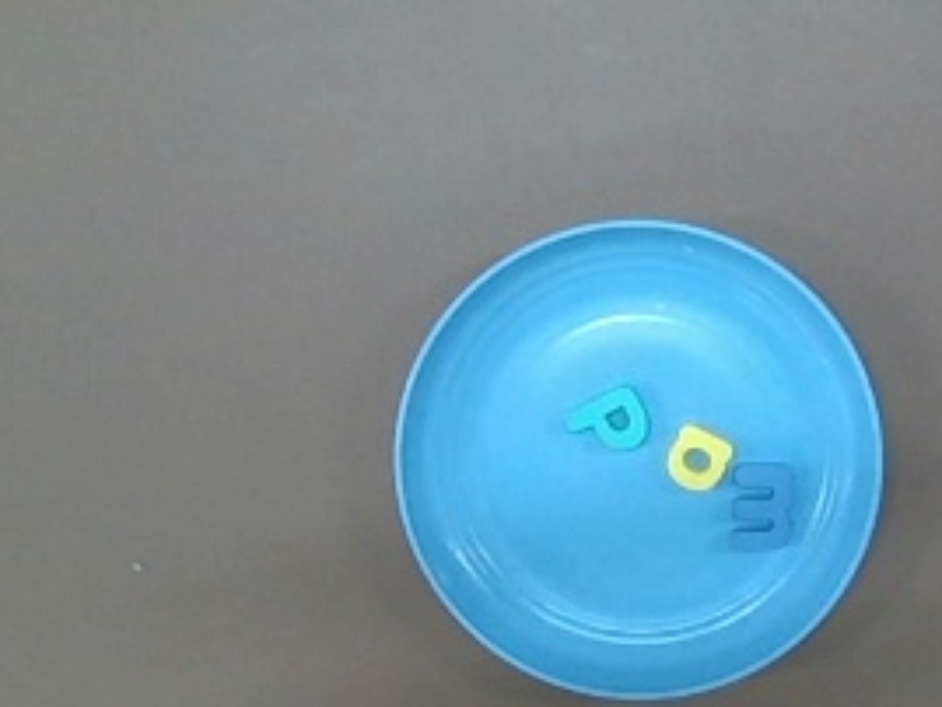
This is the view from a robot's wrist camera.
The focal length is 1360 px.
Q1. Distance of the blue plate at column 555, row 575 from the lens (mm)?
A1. It's 573 millimetres away.

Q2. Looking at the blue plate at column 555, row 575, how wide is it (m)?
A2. Maybe 0.198 metres.

